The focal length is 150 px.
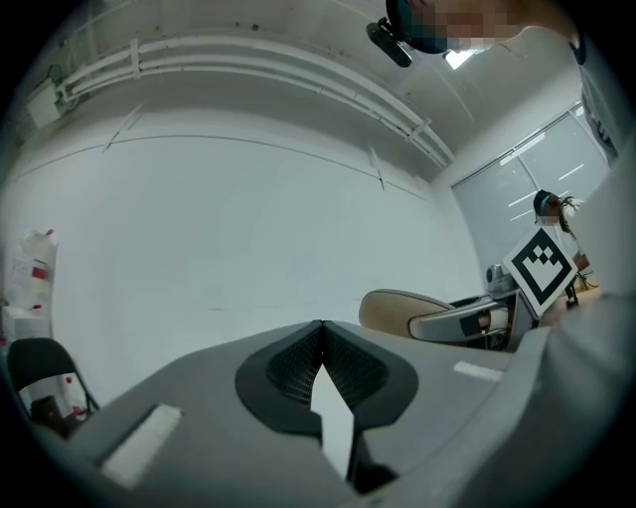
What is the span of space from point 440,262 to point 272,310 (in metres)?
1.732

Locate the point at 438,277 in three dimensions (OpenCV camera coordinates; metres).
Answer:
(1.222, 0.259, 1.289)

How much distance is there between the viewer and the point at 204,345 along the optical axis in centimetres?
46.9

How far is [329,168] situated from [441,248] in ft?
5.130

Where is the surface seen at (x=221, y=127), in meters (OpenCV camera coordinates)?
(-0.703, -0.896, 0.771)

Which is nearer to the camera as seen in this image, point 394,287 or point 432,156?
point 394,287

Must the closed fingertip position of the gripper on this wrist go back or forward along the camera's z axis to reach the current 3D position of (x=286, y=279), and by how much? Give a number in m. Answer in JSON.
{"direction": "forward", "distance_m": 0.591}

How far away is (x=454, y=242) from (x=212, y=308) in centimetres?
263.2

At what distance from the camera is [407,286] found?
104.1 centimetres

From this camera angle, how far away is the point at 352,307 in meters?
0.800

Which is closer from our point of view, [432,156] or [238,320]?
[238,320]

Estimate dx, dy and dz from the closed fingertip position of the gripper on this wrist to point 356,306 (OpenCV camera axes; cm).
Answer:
(20.1, 25.4, 70.0)

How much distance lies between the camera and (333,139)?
1.233m

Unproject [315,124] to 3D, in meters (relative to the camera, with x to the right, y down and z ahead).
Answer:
(-0.038, -1.261, 1.212)

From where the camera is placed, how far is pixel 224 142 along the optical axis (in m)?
0.751

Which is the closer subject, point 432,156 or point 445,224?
point 432,156

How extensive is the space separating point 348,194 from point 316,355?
1087 millimetres

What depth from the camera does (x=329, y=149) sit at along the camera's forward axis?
1.147 meters

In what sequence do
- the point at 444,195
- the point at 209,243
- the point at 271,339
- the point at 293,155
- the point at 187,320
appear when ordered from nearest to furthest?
the point at 271,339, the point at 187,320, the point at 209,243, the point at 293,155, the point at 444,195

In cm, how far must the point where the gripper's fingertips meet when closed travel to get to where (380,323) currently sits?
12.0

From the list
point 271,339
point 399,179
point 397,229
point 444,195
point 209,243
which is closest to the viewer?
point 271,339

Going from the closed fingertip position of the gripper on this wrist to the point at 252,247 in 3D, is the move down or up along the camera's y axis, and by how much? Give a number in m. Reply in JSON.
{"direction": "up", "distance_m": 0.075}

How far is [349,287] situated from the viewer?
828mm

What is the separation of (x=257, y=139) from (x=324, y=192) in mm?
621

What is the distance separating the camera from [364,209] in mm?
1066

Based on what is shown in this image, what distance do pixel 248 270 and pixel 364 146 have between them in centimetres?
170.7

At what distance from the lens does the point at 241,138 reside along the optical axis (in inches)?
31.99
